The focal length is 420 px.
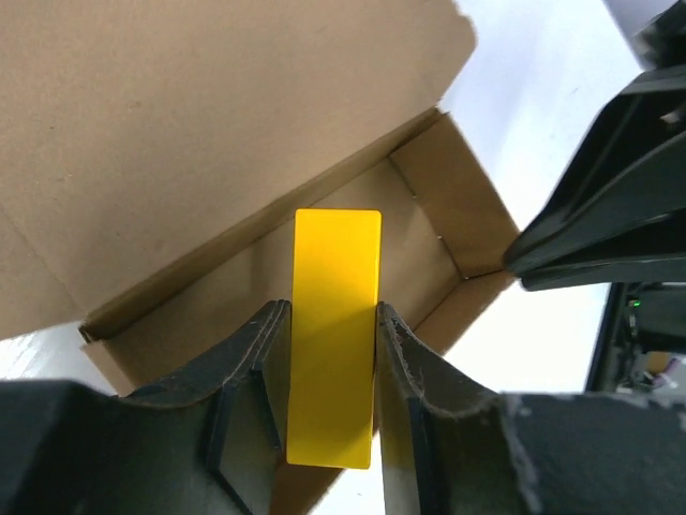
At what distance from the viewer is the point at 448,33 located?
0.634 ft

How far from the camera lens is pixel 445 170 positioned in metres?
0.225

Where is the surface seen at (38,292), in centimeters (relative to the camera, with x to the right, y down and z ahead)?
(-8.1, 0.8, 10.9)

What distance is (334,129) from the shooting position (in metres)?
0.161

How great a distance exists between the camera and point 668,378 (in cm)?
44.3

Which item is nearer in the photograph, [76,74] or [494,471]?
[494,471]

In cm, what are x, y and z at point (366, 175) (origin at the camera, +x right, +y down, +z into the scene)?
(1.0, -4.8, 23.4)

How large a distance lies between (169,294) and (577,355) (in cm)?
33.0

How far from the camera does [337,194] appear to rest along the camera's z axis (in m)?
0.222

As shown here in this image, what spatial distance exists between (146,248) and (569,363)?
0.341 meters

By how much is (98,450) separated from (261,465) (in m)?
0.057

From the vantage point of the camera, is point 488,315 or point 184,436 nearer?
point 184,436

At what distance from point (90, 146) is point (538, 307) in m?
0.310

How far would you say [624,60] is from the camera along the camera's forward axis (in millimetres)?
424

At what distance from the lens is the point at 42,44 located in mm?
111

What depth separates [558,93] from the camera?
35.3cm

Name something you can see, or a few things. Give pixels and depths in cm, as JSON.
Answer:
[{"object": "box floor", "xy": [418, 251], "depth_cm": 25.5}, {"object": "block", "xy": [333, 322], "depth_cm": 13.9}]

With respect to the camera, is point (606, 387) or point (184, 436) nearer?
point (184, 436)
